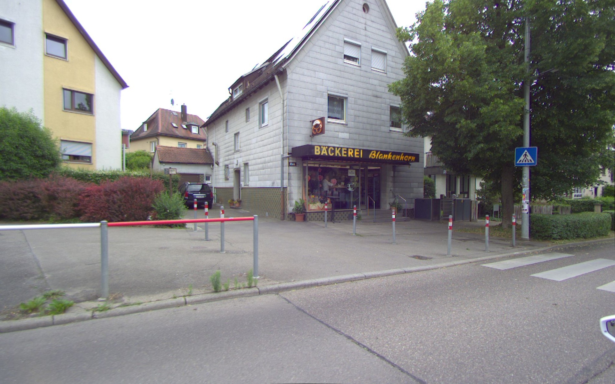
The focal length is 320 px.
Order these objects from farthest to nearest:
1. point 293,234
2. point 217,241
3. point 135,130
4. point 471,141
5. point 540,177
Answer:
point 135,130, point 540,177, point 471,141, point 293,234, point 217,241

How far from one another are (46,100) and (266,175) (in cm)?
1276

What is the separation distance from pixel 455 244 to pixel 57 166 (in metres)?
14.1

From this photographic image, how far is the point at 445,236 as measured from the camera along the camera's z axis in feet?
34.3

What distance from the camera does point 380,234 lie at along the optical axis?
1029cm

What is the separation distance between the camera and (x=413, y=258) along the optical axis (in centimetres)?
702

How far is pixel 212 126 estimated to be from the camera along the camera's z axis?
23624mm

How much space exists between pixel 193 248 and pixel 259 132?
9797mm

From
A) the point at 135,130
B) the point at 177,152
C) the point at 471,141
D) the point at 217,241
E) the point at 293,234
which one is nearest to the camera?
the point at 217,241

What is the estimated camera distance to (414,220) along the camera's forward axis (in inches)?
572

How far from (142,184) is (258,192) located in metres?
6.69

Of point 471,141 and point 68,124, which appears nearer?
point 471,141

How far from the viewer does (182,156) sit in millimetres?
22894

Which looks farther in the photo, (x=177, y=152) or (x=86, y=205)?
(x=177, y=152)

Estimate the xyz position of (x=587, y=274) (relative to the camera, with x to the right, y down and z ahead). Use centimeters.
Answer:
(547, 152, 622)

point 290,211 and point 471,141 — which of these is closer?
point 471,141

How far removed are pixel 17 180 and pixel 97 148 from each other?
9.71 m

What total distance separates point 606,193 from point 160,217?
3878 centimetres

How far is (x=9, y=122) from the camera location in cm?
1036

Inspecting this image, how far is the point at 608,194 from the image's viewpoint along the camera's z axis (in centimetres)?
3041

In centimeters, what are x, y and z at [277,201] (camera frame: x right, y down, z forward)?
(-150, 33, 1444)

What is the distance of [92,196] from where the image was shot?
10.1 metres

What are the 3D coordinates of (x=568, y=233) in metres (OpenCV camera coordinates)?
(9.33, 1.35, 11.40)
